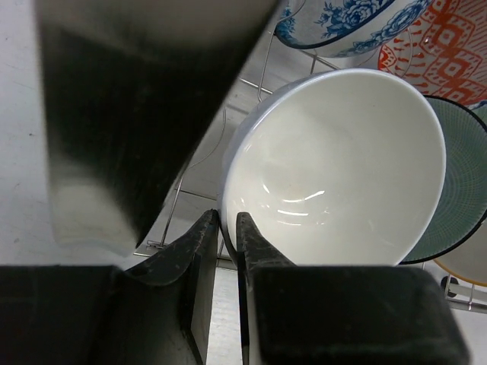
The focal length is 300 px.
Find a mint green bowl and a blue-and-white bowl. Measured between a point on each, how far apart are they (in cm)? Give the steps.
Mint green bowl: pixel (466, 175), depth: about 16.2 cm
Blue-and-white bowl: pixel (342, 19), depth: about 20.1 cm
Offset in the image plane: about 12.0 cm
Depth offset = 20.1 - 16.2 = 3.9 cm
Straight-line distance = sqrt(offset in the image plane^2 + depth offset^2) = sqrt(12.0^2 + 3.9^2) = 12.6 cm
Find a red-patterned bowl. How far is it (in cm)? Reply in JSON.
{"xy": [445, 46], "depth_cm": 25.8}
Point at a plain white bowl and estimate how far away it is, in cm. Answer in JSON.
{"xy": [342, 167], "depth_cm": 17.1}
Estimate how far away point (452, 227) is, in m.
0.159
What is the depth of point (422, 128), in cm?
14.2
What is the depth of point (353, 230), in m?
0.174
